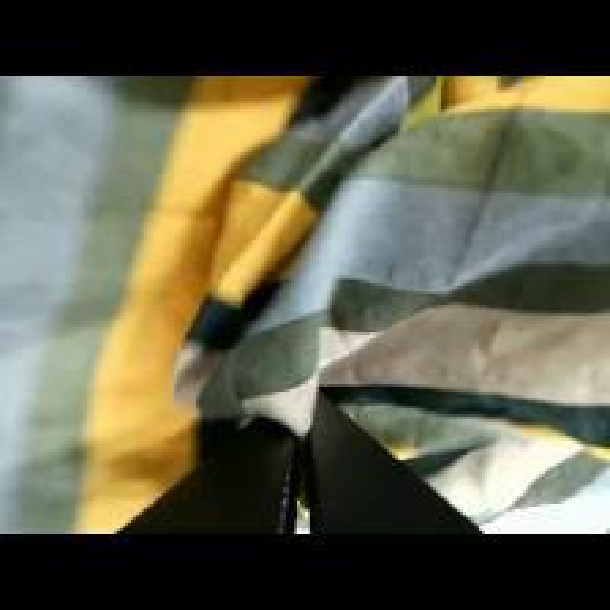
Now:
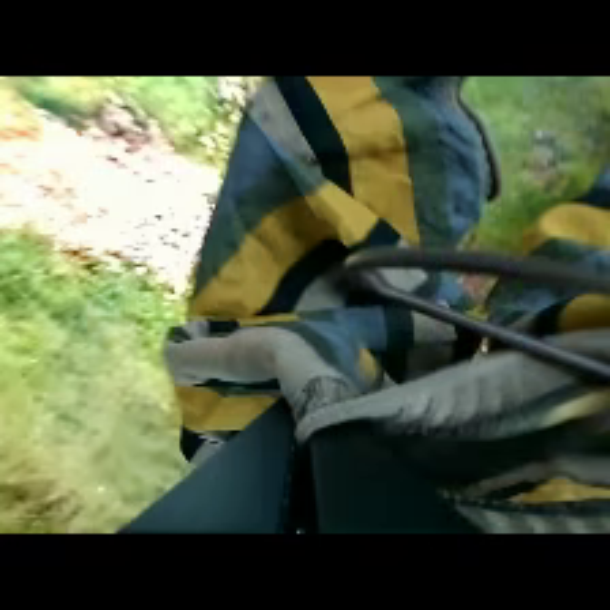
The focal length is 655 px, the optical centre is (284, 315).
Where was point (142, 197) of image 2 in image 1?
out of view
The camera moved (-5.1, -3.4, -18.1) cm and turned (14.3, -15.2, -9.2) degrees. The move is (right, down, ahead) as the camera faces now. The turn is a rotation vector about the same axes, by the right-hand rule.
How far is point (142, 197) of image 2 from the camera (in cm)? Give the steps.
Same point in image 1: out of view, so can't triangulate
Depth ≈ 28.4 cm
